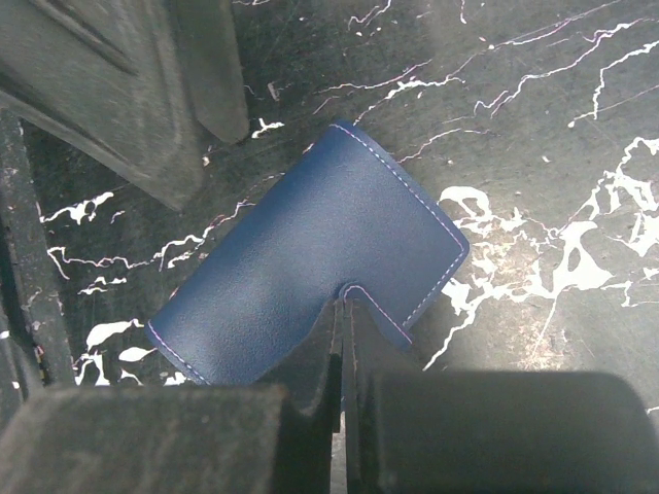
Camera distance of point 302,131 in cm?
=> about 20.8 centimetres
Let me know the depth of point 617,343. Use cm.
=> about 17.0 centimetres
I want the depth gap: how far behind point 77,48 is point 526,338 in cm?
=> about 7.5 centimetres
